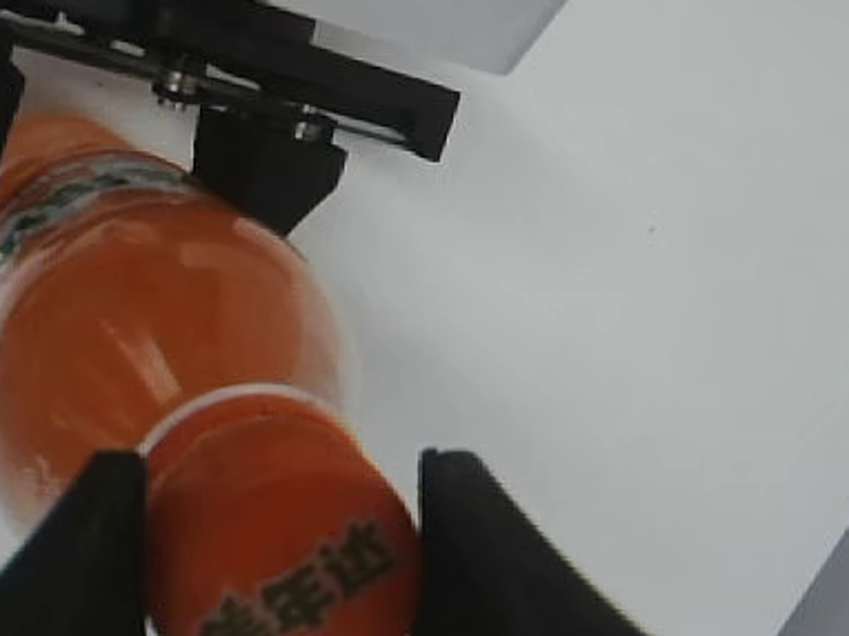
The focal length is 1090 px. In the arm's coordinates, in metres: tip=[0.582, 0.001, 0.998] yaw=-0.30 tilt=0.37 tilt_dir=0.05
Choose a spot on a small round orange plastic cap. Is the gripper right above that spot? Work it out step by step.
Small round orange plastic cap: at (281, 588)
Where the gripper would land: (286, 541)
Offset right in the image ≈ -0.005 m
Offset up in the image ≈ 0.002 m
Image right, in the arm's axes = (cos(yaw), sin(yaw)) = (cos(-0.30), sin(-0.30)) = (0.955, -0.296)
Image up, in the arm's axes = (-sin(yaw), cos(yaw)) = (0.296, 0.955)
Move = offset right * image right + offset up * image up = -0.005 * (0.955, -0.296) + 0.002 * (0.296, 0.955) = (-0.004, 0.003) m
Target = tip + move = (0.582, 0.001) + (-0.004, 0.003) = (0.578, 0.004) m
Distance to move = sqrt((-0.004)^2 + 0.003^2) = 0.005 m
Lined up (within 0.02 m)? 0.005 < 0.02, so yes
